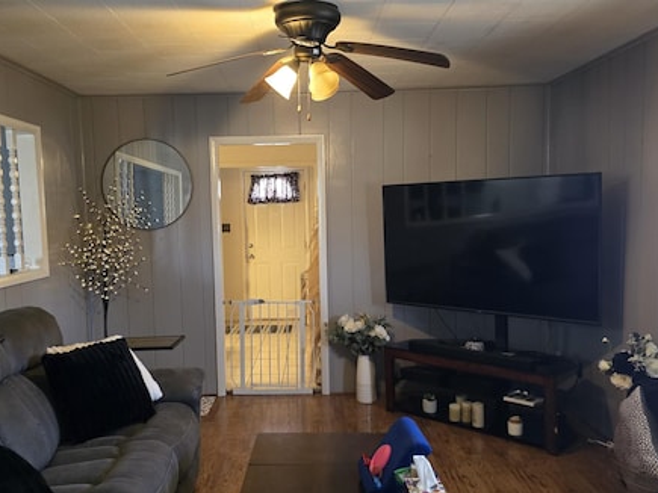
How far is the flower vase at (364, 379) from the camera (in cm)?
469.9
